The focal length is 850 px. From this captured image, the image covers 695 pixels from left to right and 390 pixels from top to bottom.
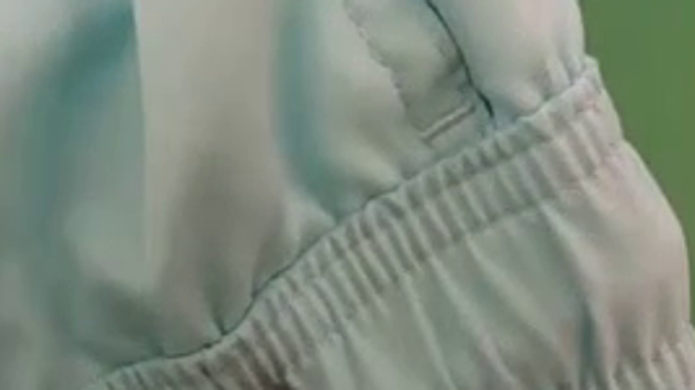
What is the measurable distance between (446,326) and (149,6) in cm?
5.9

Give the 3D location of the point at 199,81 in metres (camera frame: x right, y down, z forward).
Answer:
(-0.020, -0.015, 0.115)

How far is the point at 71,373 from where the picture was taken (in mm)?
109

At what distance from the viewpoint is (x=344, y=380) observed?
0.108 metres

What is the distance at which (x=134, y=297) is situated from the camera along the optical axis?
0.108 m

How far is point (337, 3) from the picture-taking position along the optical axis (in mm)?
122

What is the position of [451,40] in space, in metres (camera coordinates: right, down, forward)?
(0.014, -0.021, 0.121)

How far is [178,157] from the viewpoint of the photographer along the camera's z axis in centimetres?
11.2

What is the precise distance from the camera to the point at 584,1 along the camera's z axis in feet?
0.455

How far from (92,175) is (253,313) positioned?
3.0cm

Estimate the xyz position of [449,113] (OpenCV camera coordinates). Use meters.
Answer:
(0.014, -0.011, 0.119)

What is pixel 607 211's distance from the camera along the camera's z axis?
0.114 metres

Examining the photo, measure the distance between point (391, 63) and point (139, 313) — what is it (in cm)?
4.8

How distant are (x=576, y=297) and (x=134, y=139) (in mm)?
63

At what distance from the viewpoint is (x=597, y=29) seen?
5.44 inches

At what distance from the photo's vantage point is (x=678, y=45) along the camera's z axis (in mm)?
140
